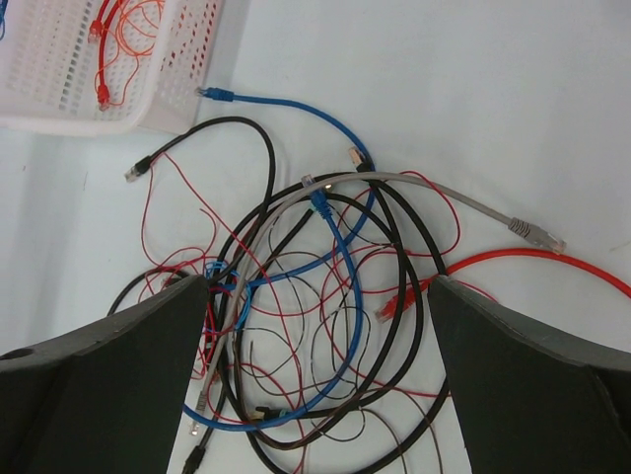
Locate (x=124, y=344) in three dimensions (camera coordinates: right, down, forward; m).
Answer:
(-0.045, 0.024, 0.087)

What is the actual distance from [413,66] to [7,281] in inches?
24.20

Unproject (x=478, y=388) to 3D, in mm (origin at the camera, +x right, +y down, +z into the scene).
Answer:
(43, 40, 103)

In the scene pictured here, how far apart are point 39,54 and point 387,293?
51.3 centimetres

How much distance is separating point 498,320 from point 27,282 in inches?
24.97

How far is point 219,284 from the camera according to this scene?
0.393m

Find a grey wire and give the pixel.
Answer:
(473,206)

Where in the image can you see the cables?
[315, 325]

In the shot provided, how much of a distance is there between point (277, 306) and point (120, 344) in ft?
0.988

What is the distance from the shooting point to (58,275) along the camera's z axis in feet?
1.681

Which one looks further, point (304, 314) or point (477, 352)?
point (304, 314)

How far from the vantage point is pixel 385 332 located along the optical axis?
0.341m

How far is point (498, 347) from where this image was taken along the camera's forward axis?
92mm

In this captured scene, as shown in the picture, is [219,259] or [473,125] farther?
[219,259]

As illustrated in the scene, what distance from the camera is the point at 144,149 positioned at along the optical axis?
18.98 inches

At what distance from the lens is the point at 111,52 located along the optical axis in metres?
0.523

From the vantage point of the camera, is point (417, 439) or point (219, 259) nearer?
point (417, 439)

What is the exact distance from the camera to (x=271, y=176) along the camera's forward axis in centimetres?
37.4

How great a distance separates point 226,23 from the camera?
1.508ft
